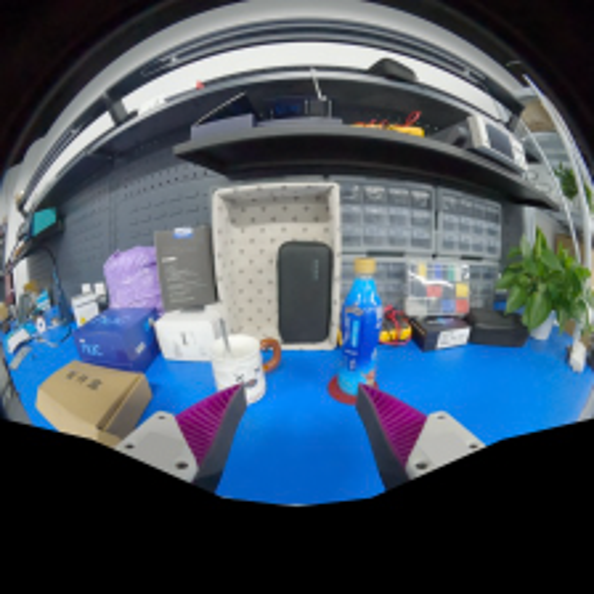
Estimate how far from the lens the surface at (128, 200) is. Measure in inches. The camera is 25.9 inches from the surface at (128, 200).
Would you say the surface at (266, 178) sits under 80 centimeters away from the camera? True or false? true
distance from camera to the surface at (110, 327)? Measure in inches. It's 14.3 inches away.
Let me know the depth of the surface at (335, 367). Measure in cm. Looks like 43.8 centimeters.
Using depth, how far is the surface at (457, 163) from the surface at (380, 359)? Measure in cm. It's about 48.7 centimeters.
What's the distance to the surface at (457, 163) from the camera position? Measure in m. Close to 0.365 meters.
